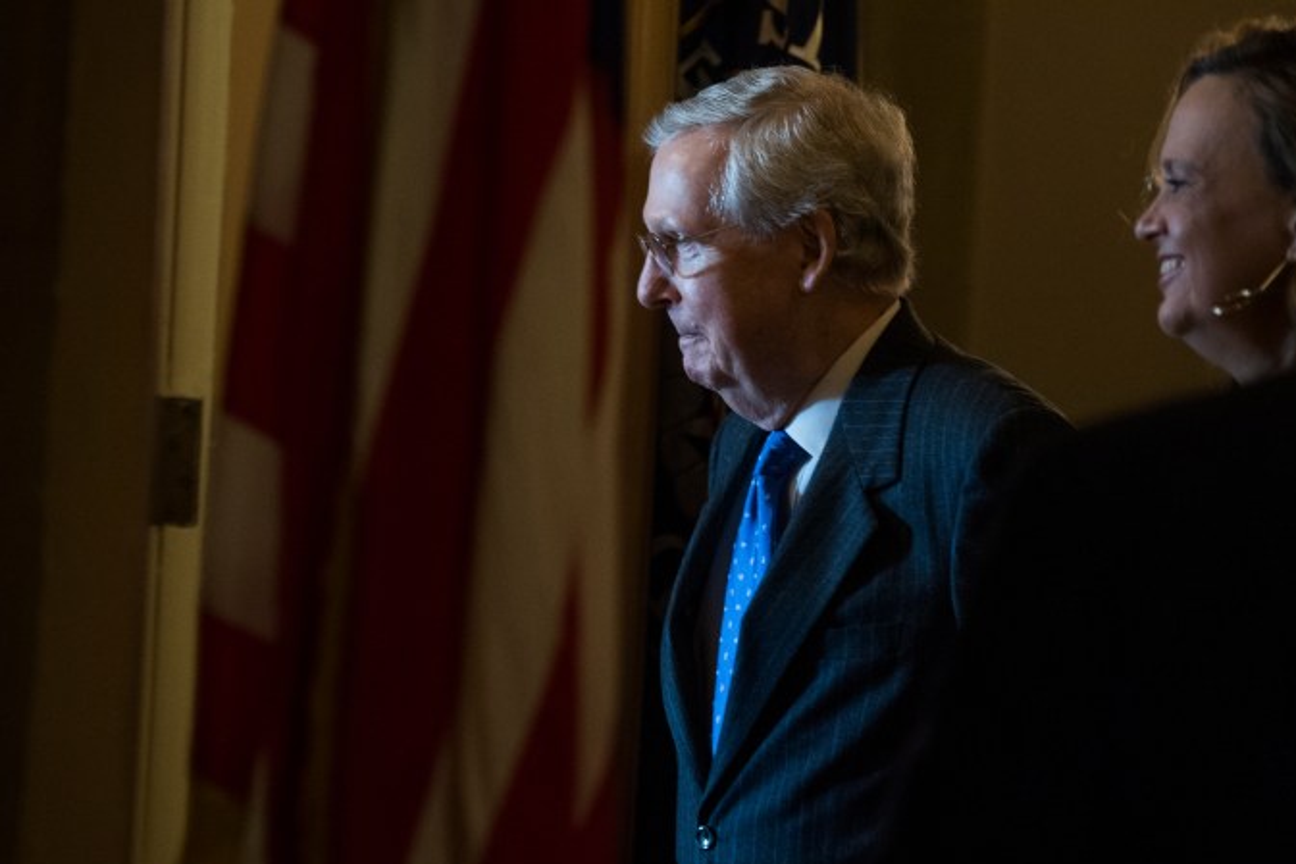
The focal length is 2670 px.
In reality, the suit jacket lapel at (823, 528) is 0.10 m wide.
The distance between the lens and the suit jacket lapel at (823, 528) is 1.98 m.
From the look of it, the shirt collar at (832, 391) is 2.08 m from the camera.
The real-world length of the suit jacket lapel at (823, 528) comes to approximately 0.38 m.
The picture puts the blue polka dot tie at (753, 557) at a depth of 2.07 m.
